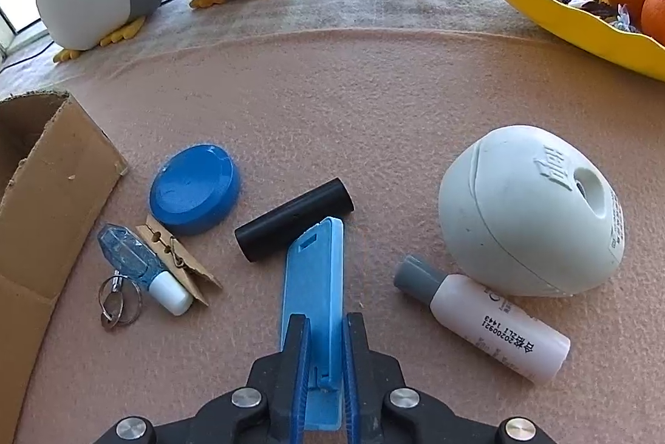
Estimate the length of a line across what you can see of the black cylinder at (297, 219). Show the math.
Real span ~ 5.2 cm
Edges: (241, 249), (349, 193)
Apparent span = sqrt((349 - 241)**2 + (249 - 193)**2) = 122 px
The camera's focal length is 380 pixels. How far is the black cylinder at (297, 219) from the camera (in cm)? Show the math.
Distance = focal length * real span / apparent span = 380 * 5.2 / 122 = 16.2 cm
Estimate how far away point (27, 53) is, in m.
0.432
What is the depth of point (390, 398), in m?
0.078
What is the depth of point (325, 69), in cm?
22.4
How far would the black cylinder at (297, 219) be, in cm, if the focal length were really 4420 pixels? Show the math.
Distance = focal length * real span / apparent span = 4420 * 5.2 / 122 = 188.4 cm
